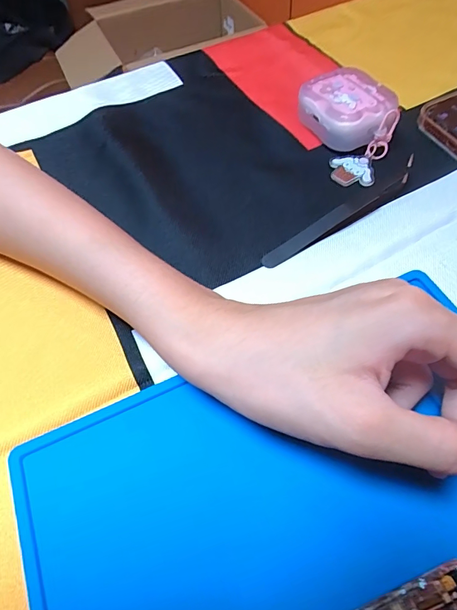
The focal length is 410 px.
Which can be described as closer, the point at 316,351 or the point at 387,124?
the point at 316,351

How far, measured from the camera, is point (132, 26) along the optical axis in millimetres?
849

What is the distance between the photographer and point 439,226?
9.70 inches

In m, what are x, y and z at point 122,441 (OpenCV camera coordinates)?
(-0.050, 0.064, 0.192)

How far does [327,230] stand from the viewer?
243 millimetres

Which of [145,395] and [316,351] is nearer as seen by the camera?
[316,351]

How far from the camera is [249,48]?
364 millimetres

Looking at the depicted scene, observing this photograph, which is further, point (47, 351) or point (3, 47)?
point (3, 47)

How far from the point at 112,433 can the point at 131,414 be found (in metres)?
0.012

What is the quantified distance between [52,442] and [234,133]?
0.774 feet

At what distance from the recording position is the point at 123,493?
18.5 centimetres

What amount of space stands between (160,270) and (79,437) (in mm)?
87

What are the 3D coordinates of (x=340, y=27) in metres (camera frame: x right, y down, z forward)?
(0.103, -0.257, 0.379)

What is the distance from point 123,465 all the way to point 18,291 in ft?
0.402

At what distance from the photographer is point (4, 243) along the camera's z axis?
0.232m

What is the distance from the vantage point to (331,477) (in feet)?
0.575

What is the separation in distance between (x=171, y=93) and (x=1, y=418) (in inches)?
11.07

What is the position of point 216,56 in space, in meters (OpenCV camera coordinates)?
(-0.011, -0.223, 0.367)

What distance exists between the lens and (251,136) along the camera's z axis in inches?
11.77

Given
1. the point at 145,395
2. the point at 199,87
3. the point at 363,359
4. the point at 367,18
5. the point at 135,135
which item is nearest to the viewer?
the point at 363,359

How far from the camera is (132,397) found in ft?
0.649

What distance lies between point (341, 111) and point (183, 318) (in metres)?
0.188

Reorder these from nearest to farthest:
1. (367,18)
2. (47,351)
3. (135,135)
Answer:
(47,351) → (135,135) → (367,18)
